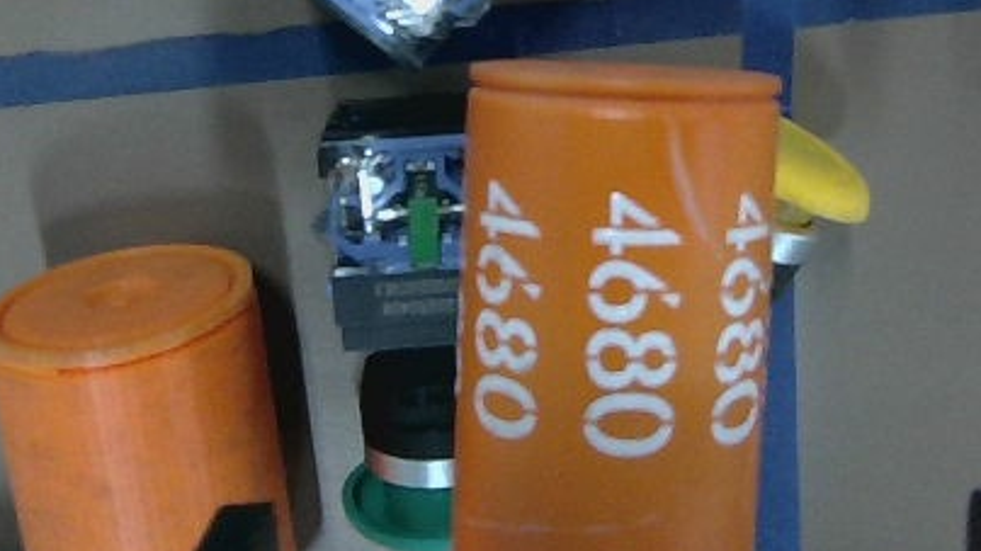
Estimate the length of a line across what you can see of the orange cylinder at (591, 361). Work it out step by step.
Physical size ≈ 4.2 cm
Edges: (459, 356), (765, 369)
Size in pixels = √((765 - 459)² + (369 - 356)²) = 306 px
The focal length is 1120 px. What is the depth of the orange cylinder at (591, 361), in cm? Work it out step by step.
Distance from the camera = focal length · physical size / size in pixels = 1120 · 4.2 / 306 = 15.4 cm
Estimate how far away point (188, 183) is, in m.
0.217
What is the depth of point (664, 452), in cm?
14.5
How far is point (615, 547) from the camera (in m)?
0.146
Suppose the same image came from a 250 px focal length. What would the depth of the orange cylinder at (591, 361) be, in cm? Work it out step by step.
Distance from the camera = focal length · physical size / size in pixels = 250 · 4.2 / 306 = 3.4 cm
